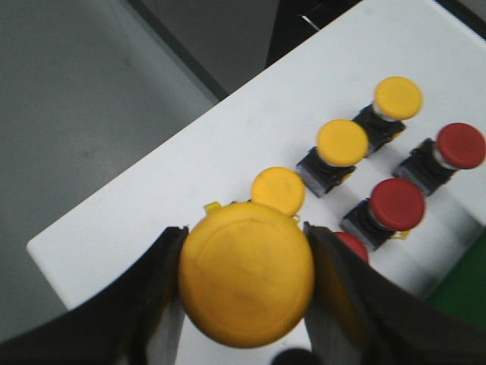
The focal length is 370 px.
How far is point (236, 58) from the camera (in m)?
0.944
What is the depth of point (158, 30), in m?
1.258
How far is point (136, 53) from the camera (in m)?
1.287
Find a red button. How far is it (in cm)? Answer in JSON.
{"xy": [461, 144], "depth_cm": 27.9}
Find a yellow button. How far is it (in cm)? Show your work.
Location: (247, 265)
Edges: (246, 202), (246, 347)
Apparent size = 347 - 202 = 145 px
Real size ≈ 3.8 cm
Distance = focal length × real size / apparent size = 370 × 3.8 / 145 = 9.7 cm
